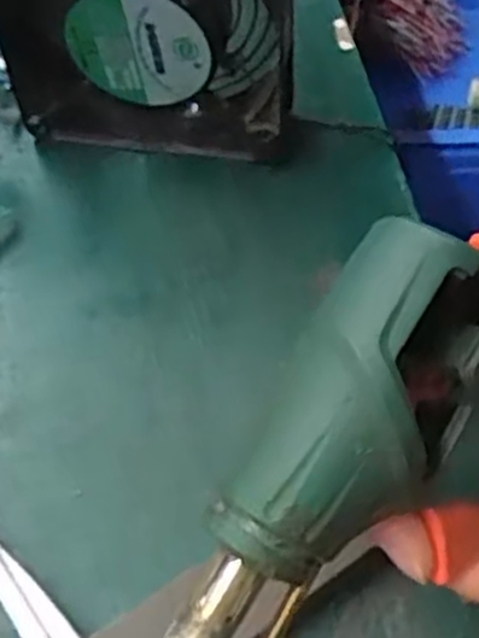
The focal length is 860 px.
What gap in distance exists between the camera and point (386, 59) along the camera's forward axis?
1.171 meters

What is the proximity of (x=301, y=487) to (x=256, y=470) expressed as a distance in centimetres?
1.1

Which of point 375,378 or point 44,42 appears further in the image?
point 44,42

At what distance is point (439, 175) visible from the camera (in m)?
0.904

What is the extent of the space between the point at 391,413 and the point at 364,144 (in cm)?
23.5

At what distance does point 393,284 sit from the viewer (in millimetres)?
194

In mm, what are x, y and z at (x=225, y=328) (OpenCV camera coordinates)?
(-5, 3, 342)

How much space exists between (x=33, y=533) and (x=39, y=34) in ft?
0.657

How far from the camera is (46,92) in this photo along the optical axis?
39.1 centimetres

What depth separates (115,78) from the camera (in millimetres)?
368

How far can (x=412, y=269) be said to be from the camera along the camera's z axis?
0.633 feet

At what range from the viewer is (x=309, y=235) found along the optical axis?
0.370 m

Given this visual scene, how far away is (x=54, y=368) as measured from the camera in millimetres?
335

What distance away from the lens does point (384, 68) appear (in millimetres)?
1175

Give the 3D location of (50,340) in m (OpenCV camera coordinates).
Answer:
(-0.071, 0.007, 0.343)

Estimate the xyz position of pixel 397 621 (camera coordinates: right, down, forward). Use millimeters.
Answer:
(51, 95, 279)

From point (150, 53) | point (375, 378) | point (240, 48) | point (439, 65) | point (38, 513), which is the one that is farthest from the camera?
point (439, 65)

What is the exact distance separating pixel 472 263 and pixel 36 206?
0.812 ft

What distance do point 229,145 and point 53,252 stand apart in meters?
0.095

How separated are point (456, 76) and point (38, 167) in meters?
0.953

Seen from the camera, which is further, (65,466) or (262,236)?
(262,236)

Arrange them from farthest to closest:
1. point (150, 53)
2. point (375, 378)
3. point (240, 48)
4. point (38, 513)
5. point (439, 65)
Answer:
point (439, 65), point (240, 48), point (150, 53), point (38, 513), point (375, 378)

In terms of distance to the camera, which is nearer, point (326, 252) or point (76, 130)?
point (326, 252)
